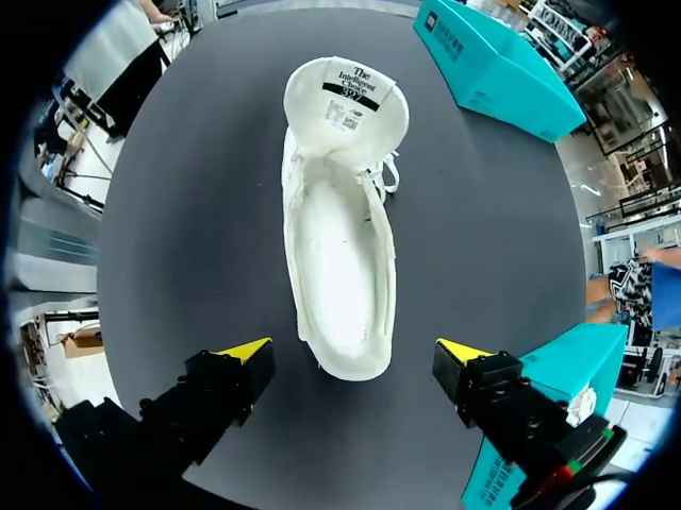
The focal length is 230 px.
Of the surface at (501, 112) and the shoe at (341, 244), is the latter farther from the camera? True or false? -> false
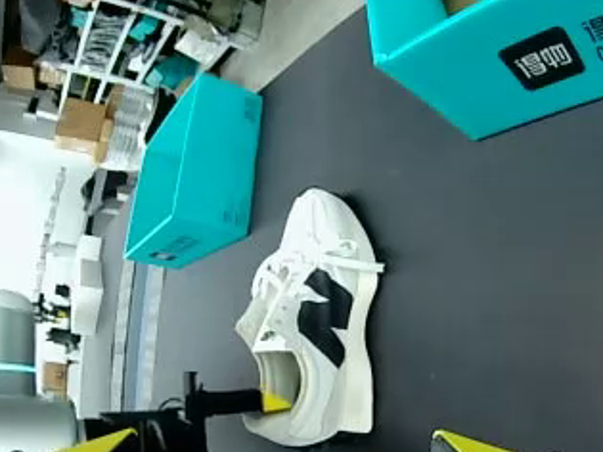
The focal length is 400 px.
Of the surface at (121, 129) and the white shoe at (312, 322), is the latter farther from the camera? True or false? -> false
